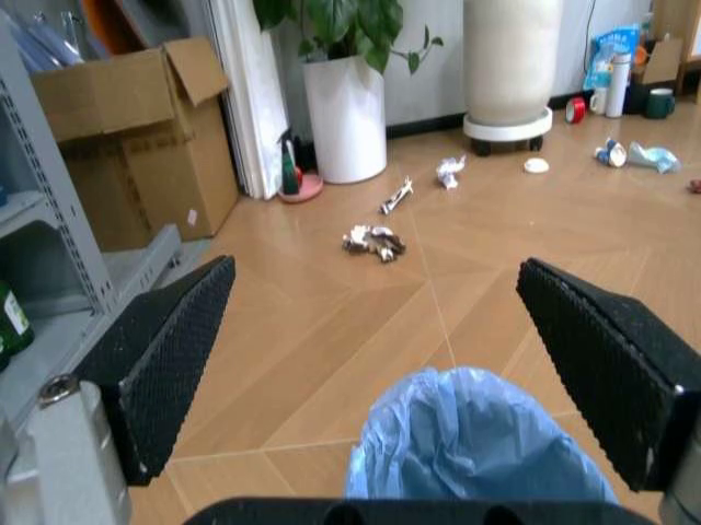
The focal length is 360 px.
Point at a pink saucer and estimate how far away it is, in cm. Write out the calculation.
Position in the image: (312, 185)
Edges: (285, 202), (320, 178)
Apparent size = √((320 - 285)² + (202 - 178)²) = 42 px
Real size ≈ 20.0 cm
Depth = focal length × real size / apparent size = 360 × 20.0 / 42 = 171.4 cm
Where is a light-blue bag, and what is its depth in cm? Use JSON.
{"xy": [456, 434], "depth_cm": 39.5}
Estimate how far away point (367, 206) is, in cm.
144.7
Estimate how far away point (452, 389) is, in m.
0.388
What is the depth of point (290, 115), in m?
2.048
